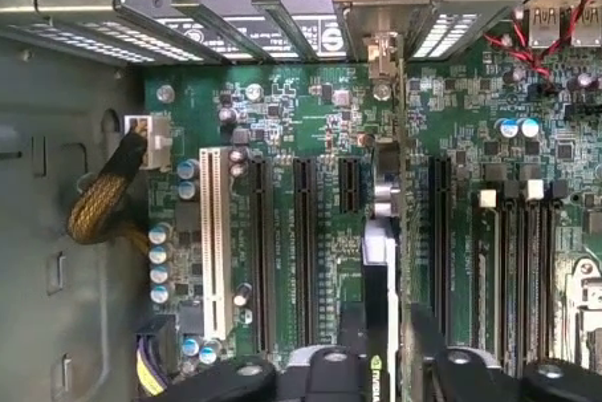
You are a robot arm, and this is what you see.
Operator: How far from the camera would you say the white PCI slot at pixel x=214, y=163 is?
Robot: About 228 mm from the camera.
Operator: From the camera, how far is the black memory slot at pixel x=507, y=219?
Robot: The camera is 233 mm from the black memory slot at pixel x=507, y=219.
